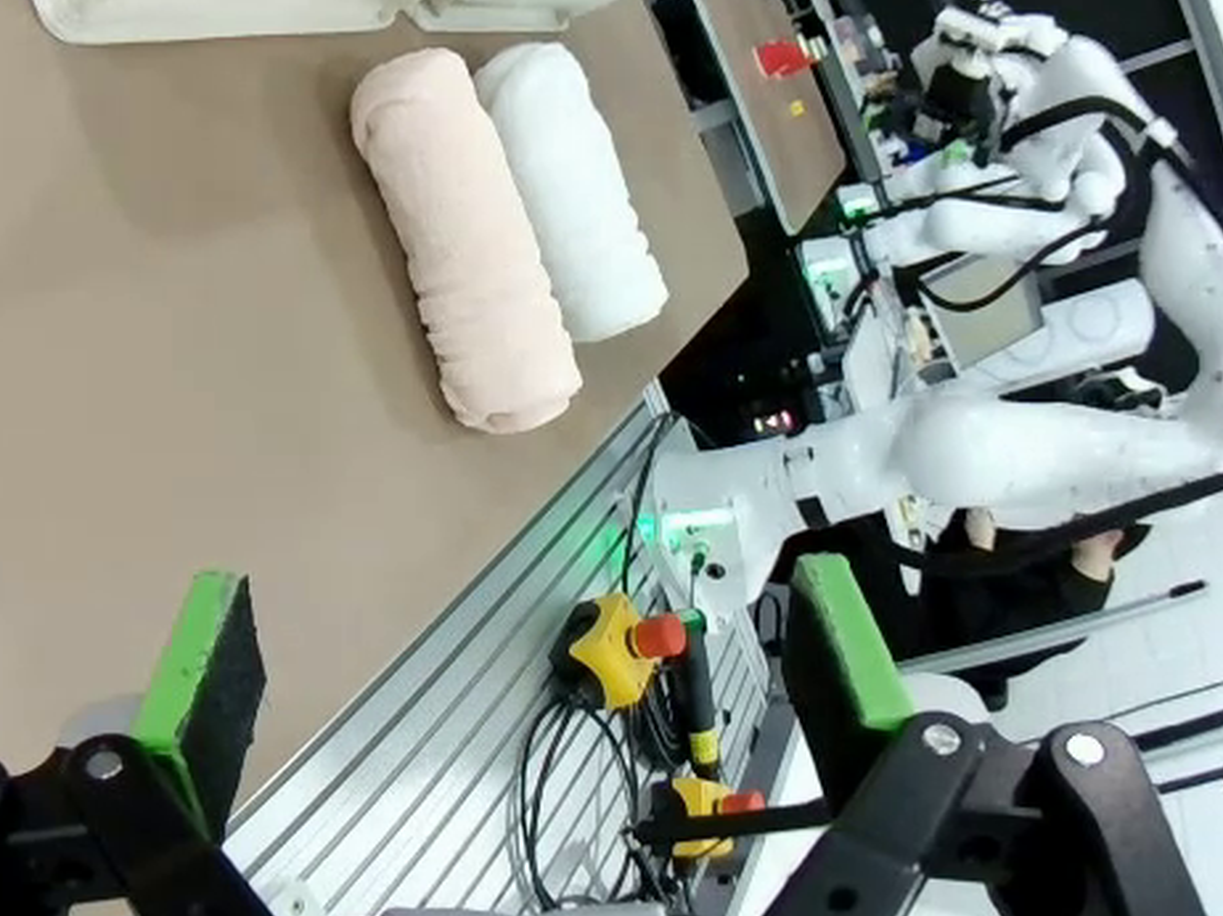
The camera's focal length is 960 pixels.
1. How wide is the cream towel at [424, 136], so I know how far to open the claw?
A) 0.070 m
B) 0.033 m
A
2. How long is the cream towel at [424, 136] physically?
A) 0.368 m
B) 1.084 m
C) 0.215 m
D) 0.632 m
C
